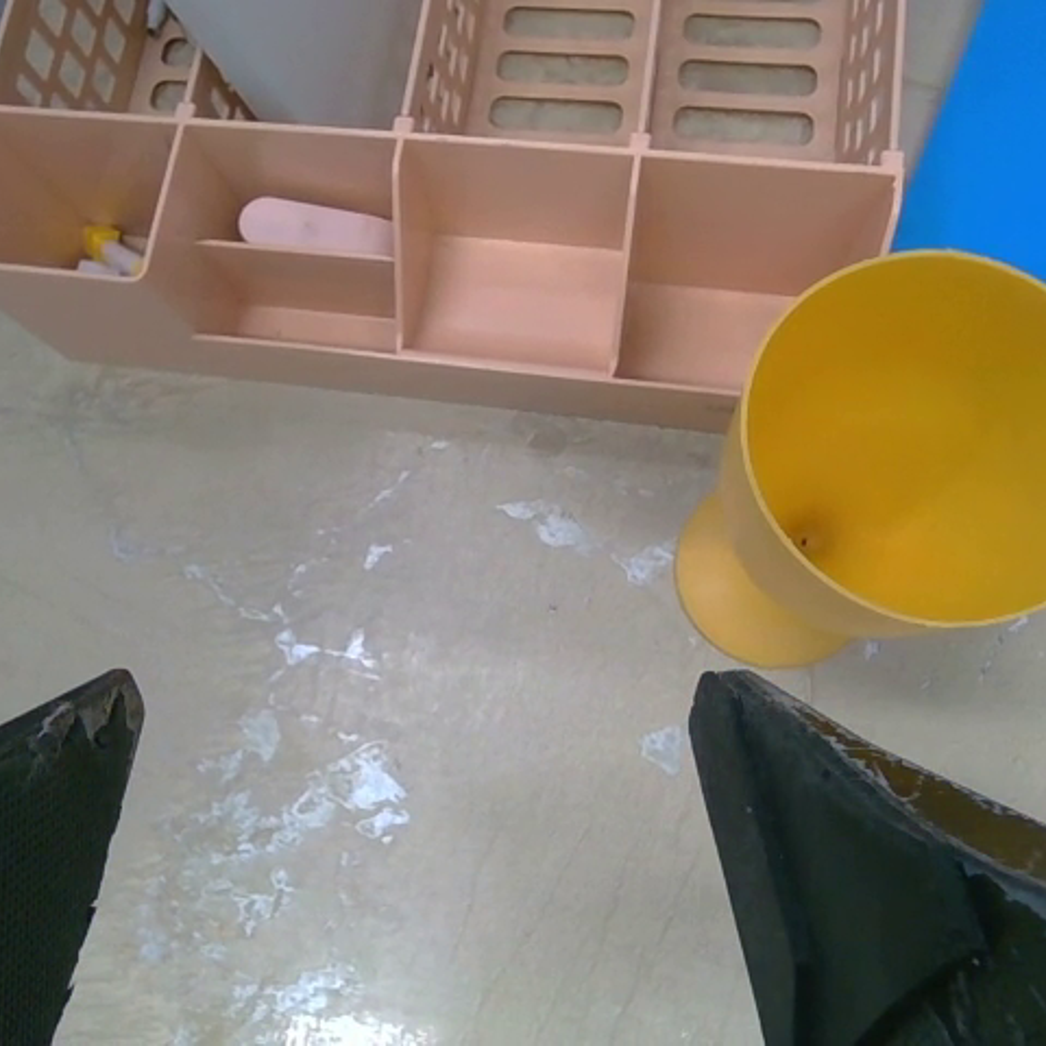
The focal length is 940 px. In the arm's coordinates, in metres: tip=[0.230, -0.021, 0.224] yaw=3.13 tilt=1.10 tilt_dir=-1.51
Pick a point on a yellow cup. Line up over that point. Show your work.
Yellow cup: pixel (920, 469)
Where the gripper would land: (532, 745)
Offset right in the picture ~ 0.118 m
Offset up in the picture ~ 0.072 m
Picture right, in the arm's axes = (cos(yaw), sin(yaw)) = (cos(3.13), sin(3.13)) = (-1.000, 0.012)
Picture up, in the arm's axes = (-sin(yaw), cos(yaw)) = (-0.012, -1.000)
Move = offset right * picture right + offset up * picture up = 0.118 * (-1.000, 0.012) + 0.072 * (-0.012, -1.000) = (-0.119, -0.071) m
Goal = tip + move = (0.230, -0.021) + (-0.119, -0.071) = (0.111, -0.092) m
Distance to move = sqrt((-0.119)**2 + (-0.071)**2) = 0.139 m
Lined up to begin with (within 0.02 m)? 0.139 >= 0.02, so no
